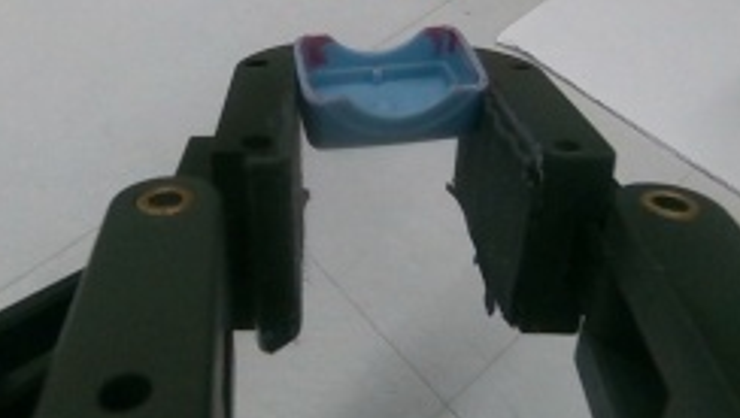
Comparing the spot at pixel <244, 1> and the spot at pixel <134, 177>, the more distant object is the spot at pixel <244, 1>.
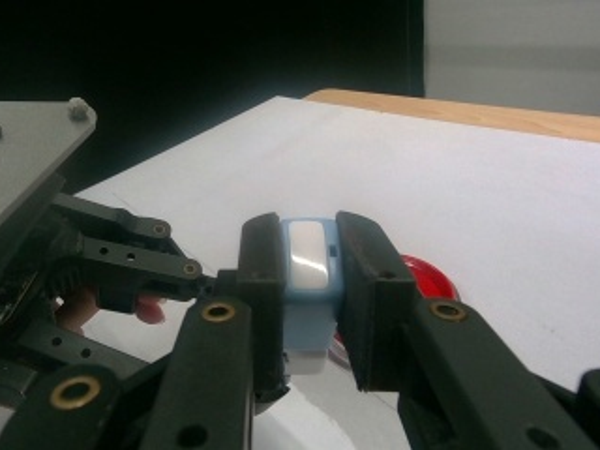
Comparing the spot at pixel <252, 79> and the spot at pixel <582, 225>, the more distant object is the spot at pixel <252, 79>.
